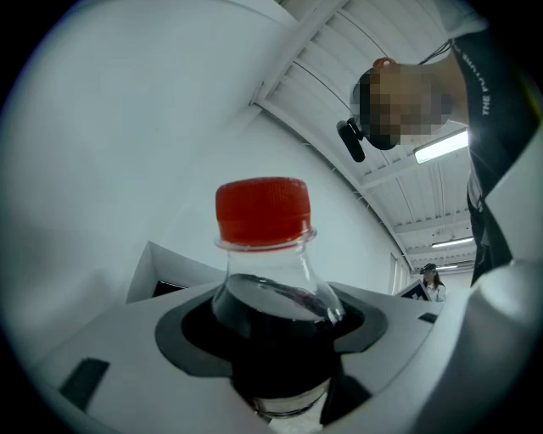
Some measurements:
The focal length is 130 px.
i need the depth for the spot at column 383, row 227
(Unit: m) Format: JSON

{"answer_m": 2.33}

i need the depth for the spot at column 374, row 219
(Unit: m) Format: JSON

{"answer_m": 2.14}

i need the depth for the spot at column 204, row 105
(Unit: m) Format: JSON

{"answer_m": 0.52}

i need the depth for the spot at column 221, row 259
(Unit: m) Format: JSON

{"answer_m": 0.82}

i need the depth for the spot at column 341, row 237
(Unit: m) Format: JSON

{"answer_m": 1.49}

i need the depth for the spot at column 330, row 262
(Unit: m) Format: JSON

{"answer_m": 1.31}

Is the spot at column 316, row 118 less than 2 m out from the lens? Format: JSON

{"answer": true}

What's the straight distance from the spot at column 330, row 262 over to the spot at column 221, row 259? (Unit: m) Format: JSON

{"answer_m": 1.13}

